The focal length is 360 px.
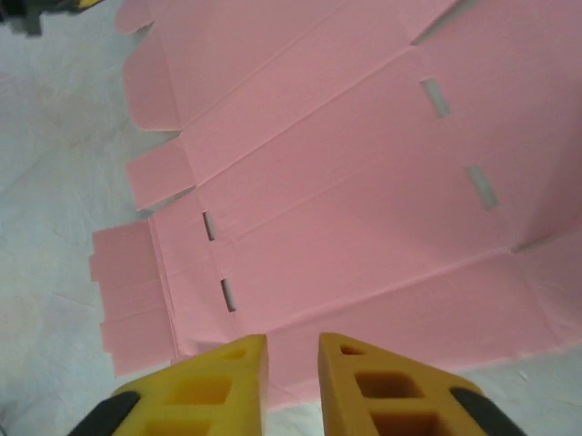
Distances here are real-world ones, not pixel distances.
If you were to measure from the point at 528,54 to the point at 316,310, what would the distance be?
0.146 m

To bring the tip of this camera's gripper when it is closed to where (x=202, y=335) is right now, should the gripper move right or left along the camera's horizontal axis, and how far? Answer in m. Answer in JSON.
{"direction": "left", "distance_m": 0.054}

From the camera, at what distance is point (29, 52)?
1.248 ft

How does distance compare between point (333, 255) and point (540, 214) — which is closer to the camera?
point (540, 214)

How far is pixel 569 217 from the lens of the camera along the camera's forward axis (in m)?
0.132

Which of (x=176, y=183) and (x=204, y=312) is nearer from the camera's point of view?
(x=204, y=312)

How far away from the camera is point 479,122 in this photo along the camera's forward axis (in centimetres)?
15.0

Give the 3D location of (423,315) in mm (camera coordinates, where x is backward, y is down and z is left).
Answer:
(-156, 42, -60)

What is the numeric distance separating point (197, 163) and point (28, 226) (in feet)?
0.783

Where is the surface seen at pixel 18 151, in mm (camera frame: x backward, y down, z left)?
(-378, -73, 287)

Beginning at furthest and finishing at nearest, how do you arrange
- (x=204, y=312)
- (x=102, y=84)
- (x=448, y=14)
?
(x=102, y=84) > (x=204, y=312) > (x=448, y=14)

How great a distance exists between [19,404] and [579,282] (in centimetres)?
44.9

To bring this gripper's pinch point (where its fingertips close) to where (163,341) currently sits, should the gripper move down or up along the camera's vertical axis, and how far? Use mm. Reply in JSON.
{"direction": "down", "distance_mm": 48}

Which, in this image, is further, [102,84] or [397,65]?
[102,84]

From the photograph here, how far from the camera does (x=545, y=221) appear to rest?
13.6 centimetres

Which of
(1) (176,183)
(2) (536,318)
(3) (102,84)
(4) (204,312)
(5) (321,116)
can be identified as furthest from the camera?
(3) (102,84)

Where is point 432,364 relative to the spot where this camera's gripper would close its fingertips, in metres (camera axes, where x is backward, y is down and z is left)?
(-0.060, 0.028, -0.061)

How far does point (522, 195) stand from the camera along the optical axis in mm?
140

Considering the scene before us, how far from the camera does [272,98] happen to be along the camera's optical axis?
0.678ft

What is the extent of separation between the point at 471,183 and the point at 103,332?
0.886 ft

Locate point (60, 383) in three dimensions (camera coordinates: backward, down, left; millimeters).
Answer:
(-306, 142, 195)

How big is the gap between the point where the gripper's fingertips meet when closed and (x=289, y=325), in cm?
10.1

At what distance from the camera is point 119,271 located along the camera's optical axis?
0.267m

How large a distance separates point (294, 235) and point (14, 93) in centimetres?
39.6

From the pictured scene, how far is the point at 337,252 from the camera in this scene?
0.180 m

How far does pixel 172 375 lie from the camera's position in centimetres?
6.9

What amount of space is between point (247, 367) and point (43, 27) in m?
0.447
